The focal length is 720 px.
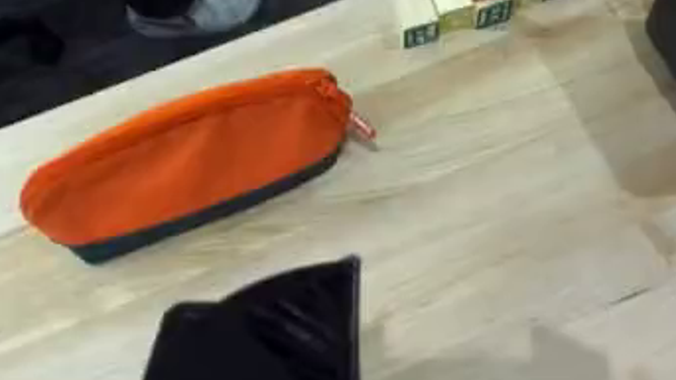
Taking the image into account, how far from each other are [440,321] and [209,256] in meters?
0.178

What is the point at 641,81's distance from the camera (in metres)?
0.561

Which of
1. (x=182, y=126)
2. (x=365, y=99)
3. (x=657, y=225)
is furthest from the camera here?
(x=365, y=99)

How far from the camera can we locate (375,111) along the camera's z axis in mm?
570

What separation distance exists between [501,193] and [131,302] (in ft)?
0.943

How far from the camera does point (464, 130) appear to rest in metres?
0.559

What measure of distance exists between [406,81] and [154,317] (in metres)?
0.266

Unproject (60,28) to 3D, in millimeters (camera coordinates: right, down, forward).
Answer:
(-628, -364, 1666)

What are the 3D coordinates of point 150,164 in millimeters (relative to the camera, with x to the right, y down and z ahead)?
(-126, -17, 490)

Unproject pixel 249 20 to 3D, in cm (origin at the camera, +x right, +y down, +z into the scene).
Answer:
(-19.6, -37.7, 162.8)

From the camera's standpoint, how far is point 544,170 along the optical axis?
0.542m

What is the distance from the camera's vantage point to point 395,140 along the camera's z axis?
0.560 metres

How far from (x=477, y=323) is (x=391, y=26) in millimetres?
254

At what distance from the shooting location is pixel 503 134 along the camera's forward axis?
1.820 feet

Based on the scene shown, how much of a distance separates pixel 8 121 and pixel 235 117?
1.271 meters

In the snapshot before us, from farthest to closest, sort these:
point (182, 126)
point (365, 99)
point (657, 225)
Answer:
point (365, 99) > point (657, 225) > point (182, 126)

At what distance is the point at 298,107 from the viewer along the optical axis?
495 millimetres

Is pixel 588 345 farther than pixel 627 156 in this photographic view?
No

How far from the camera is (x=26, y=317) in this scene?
534 millimetres

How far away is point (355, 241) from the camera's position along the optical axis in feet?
1.752

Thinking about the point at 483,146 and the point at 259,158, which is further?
the point at 483,146

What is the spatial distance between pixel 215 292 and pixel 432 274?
0.160 meters

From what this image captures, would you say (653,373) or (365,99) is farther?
(365,99)
